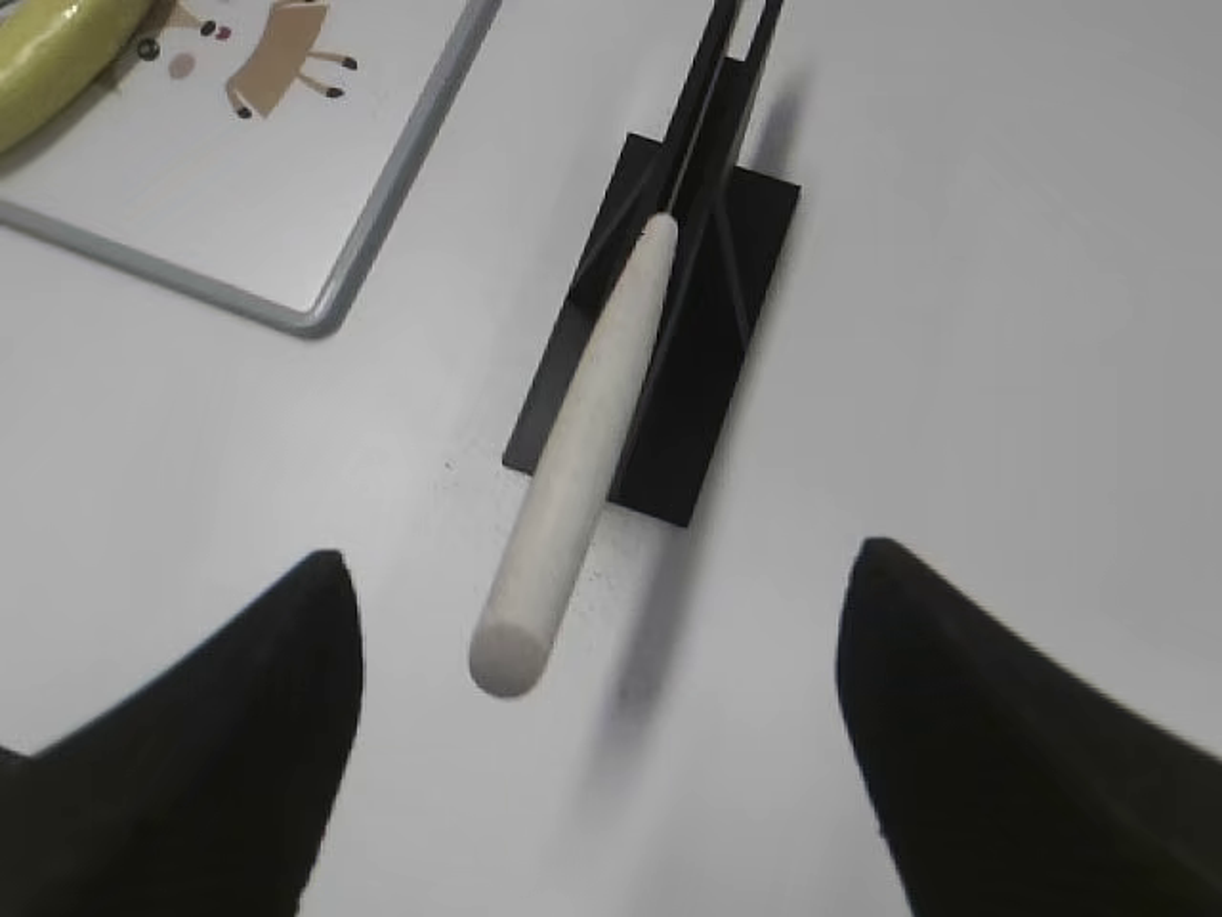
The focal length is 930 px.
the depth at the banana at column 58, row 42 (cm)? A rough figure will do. Approx. 39 cm
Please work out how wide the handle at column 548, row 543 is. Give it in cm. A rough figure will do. Approx. 2 cm
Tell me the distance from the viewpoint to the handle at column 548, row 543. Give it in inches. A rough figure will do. Approx. 9 in
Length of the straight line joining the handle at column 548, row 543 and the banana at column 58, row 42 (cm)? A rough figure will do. Approx. 33 cm
